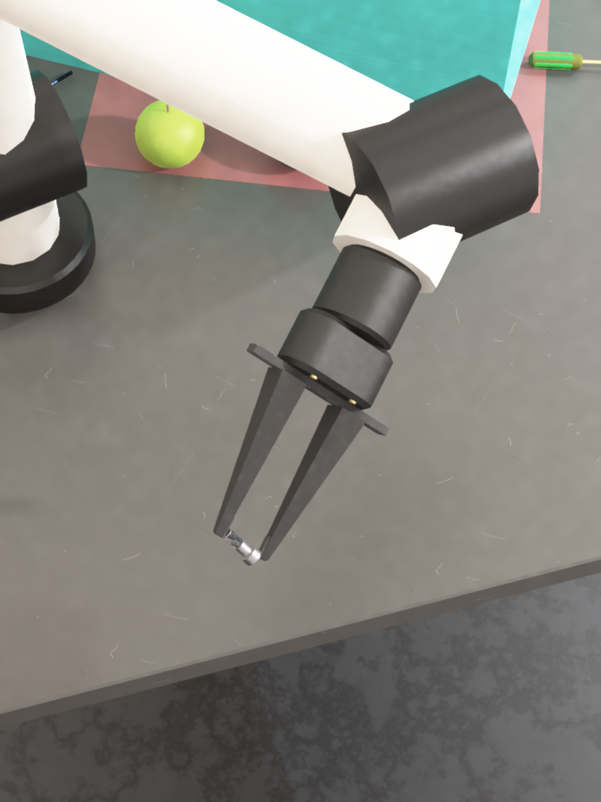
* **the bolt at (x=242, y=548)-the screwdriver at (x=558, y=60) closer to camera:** bolt
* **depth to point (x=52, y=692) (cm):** 108.9
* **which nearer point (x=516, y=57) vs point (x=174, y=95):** point (x=174, y=95)
